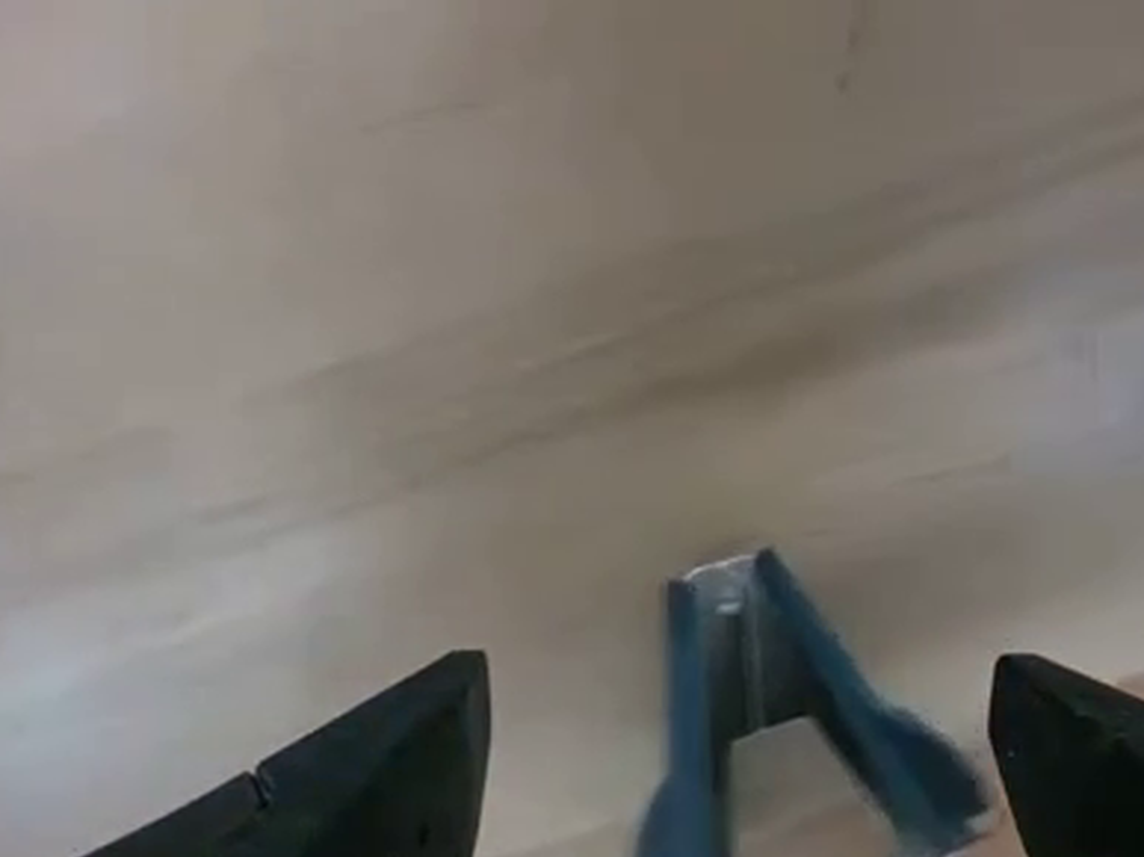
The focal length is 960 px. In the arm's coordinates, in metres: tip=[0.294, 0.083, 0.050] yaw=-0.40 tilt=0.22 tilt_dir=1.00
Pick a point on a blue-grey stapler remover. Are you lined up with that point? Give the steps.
Blue-grey stapler remover: at (699, 755)
Where the gripper would land: (706, 628)
Gap right in the picture ≈ -0.002 m
Gap up in the picture ≈ -0.017 m
Picture right, in the arm's axes = (cos(yaw), sin(yaw)) = (cos(-0.40), sin(-0.40)) = (0.921, -0.389)
Picture up, in the arm's axes = (-sin(yaw), cos(yaw)) = (0.389, 0.921)
Move = gap right × picture right + gap up × picture up = -0.002 × (0.921, -0.389) + (-0.017) × (0.389, 0.921) = (-0.008, -0.015) m
Goal = tip + move = (0.294, 0.083) + (-0.008, -0.015) = (0.286, 0.068) m
Distance to move = √((-0.008)² + (-0.015)²) = 0.017 m
Lined up (within 0.02 m)? 0.017 < 0.02, so yes
